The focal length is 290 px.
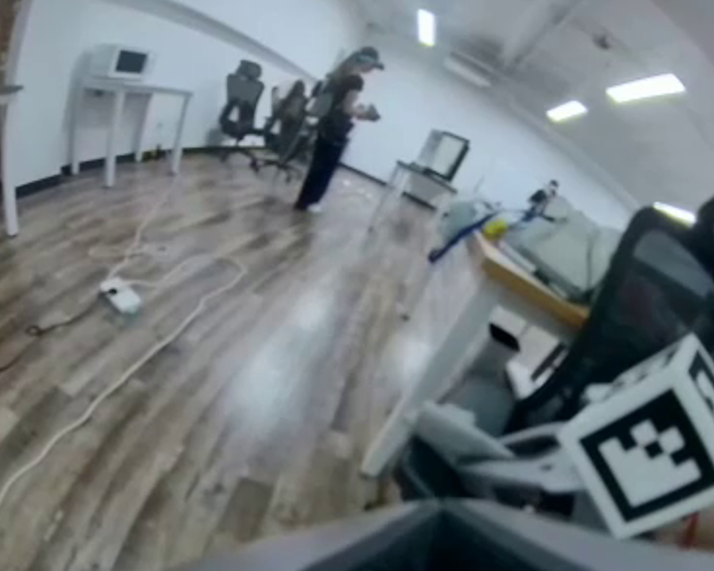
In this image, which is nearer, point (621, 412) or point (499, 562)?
point (499, 562)

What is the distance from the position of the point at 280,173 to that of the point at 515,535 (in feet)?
14.290

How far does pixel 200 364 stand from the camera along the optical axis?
3.278ft

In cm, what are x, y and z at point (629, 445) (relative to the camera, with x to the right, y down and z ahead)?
(12.2, 6.8, 8.0)

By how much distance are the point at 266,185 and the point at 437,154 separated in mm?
1814

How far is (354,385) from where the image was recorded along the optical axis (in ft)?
3.722

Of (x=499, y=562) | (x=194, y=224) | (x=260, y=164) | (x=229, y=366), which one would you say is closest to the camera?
(x=499, y=562)

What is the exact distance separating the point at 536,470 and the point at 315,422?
90.2 centimetres

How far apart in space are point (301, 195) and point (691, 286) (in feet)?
9.728

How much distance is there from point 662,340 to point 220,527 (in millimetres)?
1041

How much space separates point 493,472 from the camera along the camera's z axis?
0.157m

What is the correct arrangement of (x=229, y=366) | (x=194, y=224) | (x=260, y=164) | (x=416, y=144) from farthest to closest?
(x=416, y=144)
(x=260, y=164)
(x=194, y=224)
(x=229, y=366)

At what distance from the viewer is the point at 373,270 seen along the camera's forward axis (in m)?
2.223

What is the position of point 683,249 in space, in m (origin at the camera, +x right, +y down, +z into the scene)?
(0.547, -0.106, 0.318)

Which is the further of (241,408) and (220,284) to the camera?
(220,284)

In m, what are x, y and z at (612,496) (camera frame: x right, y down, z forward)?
(0.117, 0.095, 0.078)

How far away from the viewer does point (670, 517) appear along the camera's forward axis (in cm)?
5.2

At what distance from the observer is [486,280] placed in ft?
1.553

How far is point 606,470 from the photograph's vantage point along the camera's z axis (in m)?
0.084

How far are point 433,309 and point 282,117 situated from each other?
9.398ft

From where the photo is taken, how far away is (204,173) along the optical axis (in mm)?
2927

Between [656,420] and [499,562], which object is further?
[656,420]

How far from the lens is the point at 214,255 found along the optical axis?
1671 millimetres
